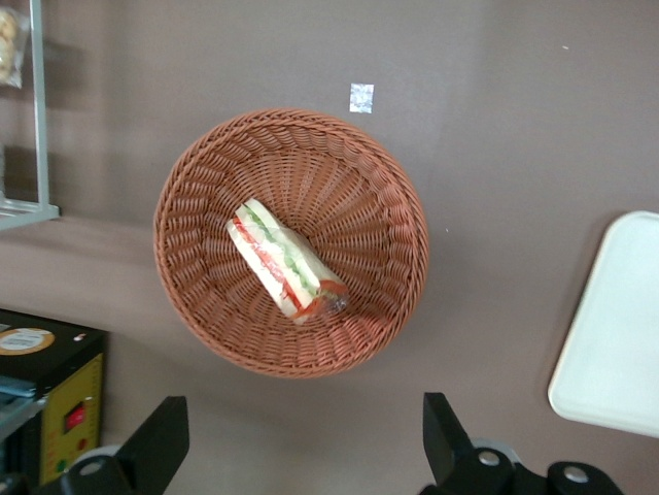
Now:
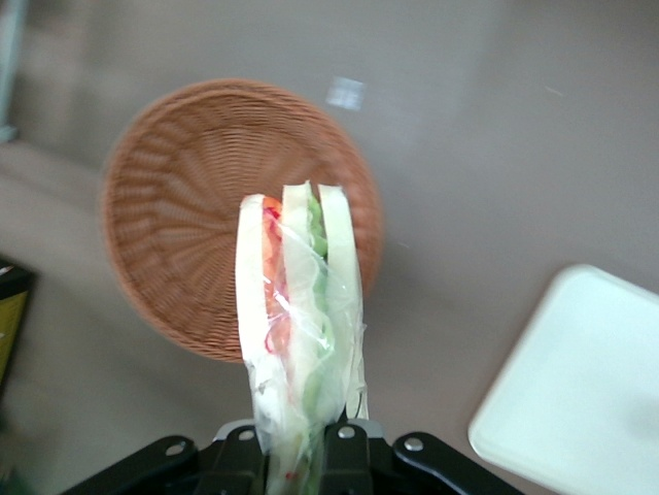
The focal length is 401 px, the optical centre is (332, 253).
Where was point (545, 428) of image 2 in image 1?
[624, 377]
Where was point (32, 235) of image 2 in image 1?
[94, 299]
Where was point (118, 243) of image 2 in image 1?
[178, 290]
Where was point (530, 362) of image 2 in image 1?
[595, 316]
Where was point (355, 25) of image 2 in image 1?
[355, 30]
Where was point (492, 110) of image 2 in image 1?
[507, 80]
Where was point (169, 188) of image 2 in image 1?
[211, 227]
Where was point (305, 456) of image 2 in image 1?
moved
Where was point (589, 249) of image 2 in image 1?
[633, 192]
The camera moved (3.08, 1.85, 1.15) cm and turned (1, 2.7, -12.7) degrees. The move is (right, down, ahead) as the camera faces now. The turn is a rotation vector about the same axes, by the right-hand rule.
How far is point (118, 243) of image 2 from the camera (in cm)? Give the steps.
Match in image 1: (178, 290)
Lens distortion: small
Corrected for the turn = (178, 290) rotated by (-1, -2.7, 12.7) degrees = (151, 260)
Parallax in x = 151 - 118 = 33 px
Pixels from centre = 151 - 332 = -181 px
Depth = (focal length * move right - pixels from centre * move ahead) / parallax = (401 * 3.08 - (-181) * 1.15) / 33 = (1235.08 - (-208.15)) / 33 = 1443.23 / 33 = 43.7 cm
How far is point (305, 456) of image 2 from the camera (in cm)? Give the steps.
Match in image 1: it moved, so can't triangulate
Depth ≈ 11.3 cm
